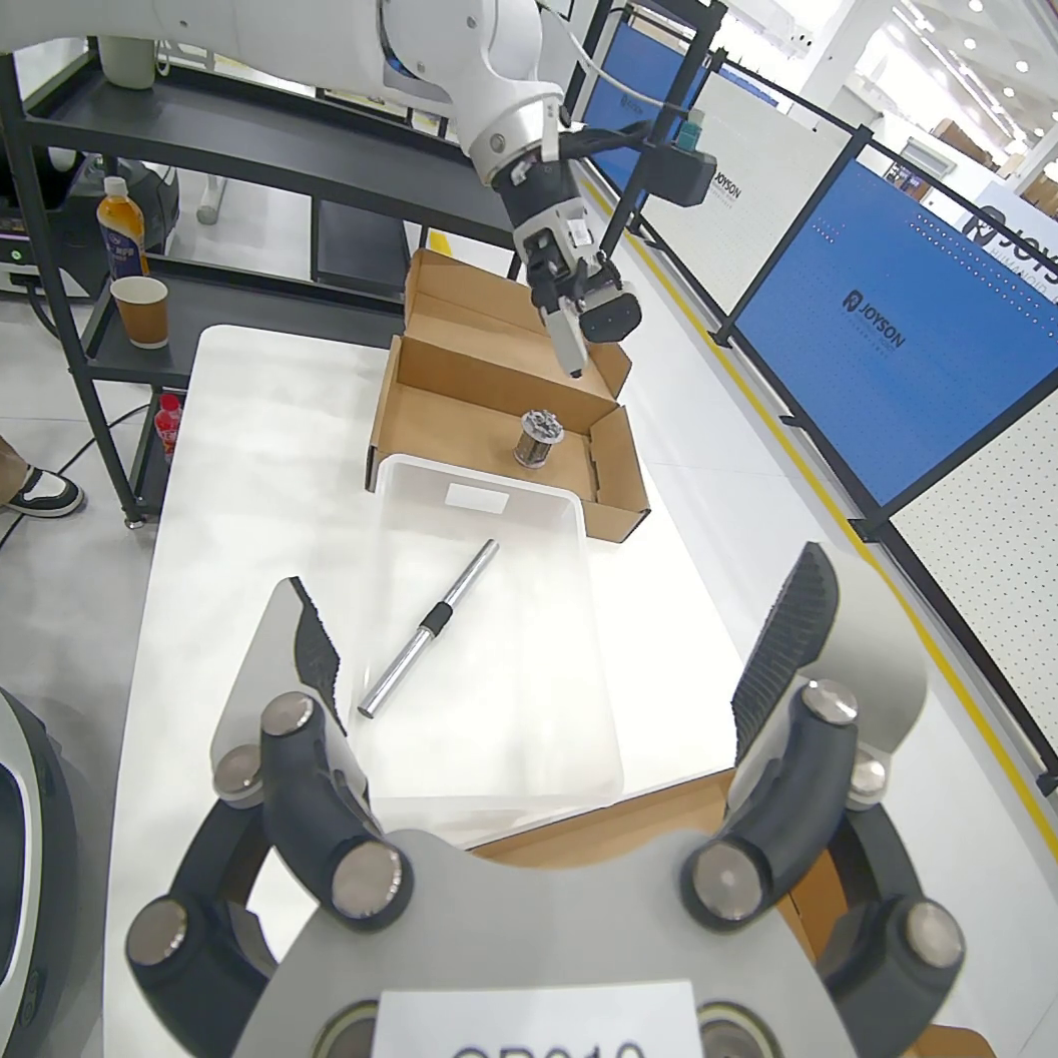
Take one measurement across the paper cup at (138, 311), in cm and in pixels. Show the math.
Actual size ≈ 10.3 cm
Edges: (138, 277), (140, 347)
Apparent size = √((140 - 138)² + (347 - 277)²) = 70 px
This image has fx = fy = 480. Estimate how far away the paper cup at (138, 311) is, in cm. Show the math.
Distance from the camera = focal length · actual size / apparent size = 480 · 10.3 / 70 = 70.6 cm
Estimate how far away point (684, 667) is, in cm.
52.2
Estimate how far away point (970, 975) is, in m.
1.005
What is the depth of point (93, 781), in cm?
80.4
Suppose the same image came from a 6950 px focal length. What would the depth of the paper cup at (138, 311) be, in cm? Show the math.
Distance from the camera = focal length · actual size / apparent size = 6950 · 10.3 / 70 = 1022.6 cm
